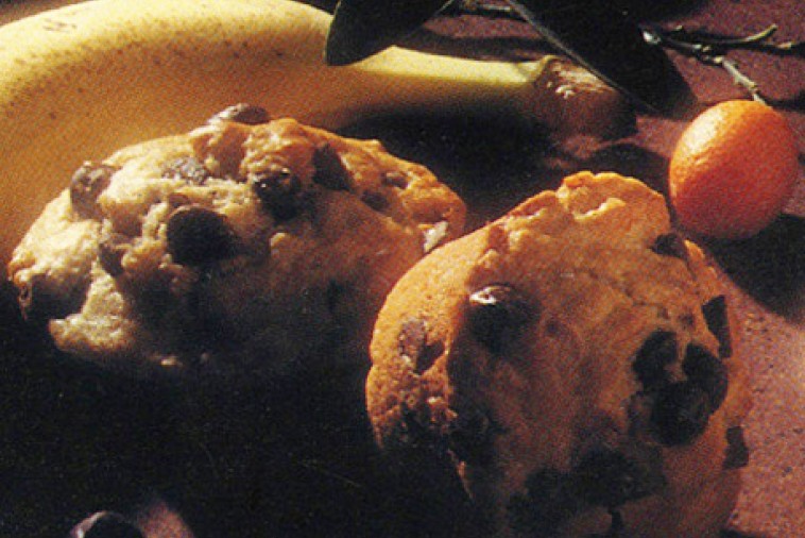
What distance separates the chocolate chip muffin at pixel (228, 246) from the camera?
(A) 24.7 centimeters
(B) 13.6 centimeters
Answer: (A) 24.7 centimeters
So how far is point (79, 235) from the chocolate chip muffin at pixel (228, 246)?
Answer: 2.7 centimeters
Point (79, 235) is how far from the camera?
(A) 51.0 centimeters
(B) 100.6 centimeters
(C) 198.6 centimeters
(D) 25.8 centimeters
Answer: (D) 25.8 centimeters
